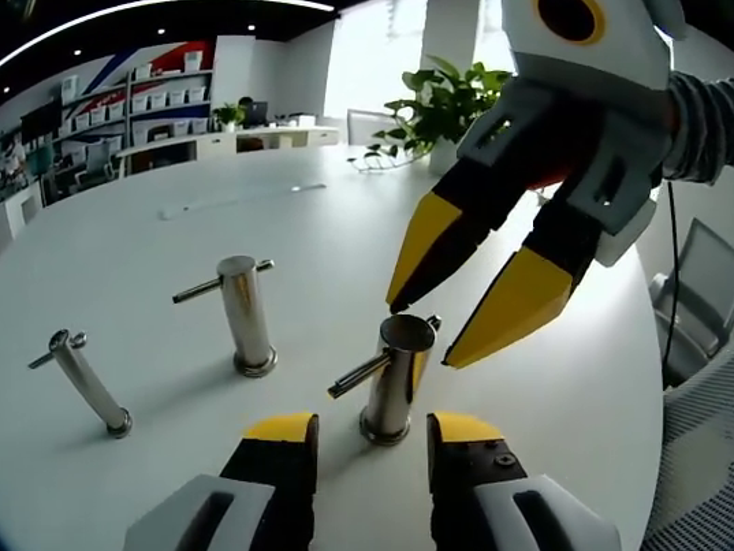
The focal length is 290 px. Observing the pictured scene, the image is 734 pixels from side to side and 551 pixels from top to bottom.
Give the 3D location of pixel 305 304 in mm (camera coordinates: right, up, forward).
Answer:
(-45, -21, 209)

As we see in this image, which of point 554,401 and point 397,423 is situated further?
point 554,401

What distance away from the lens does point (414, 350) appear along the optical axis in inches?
3.58

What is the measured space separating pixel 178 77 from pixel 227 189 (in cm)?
485.4

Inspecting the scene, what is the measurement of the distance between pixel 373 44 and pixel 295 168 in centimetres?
348.6

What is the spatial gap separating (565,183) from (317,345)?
157mm

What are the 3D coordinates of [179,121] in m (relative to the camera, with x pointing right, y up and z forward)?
(-2.931, 2.471, 3.385)

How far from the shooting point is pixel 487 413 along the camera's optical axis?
0.455ft

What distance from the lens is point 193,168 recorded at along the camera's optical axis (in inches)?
26.08

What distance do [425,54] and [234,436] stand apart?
10.432 ft

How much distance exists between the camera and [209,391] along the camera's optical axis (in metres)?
0.132

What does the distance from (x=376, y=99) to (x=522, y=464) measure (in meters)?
3.764

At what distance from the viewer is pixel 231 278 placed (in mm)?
118

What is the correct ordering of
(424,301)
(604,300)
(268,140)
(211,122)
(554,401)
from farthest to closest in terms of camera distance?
(211,122)
(268,140)
(604,300)
(424,301)
(554,401)

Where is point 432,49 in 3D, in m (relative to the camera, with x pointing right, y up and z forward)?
(0.639, 2.227, 2.163)

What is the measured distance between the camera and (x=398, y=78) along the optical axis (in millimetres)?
2787

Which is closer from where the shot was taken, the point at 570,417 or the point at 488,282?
the point at 570,417

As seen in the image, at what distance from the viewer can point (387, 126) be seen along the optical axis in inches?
63.01

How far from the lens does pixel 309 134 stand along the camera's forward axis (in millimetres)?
2852

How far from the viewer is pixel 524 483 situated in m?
0.052

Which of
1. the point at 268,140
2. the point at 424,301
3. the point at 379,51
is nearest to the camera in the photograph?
the point at 424,301

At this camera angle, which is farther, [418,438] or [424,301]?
[424,301]

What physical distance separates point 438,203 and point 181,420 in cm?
16.0
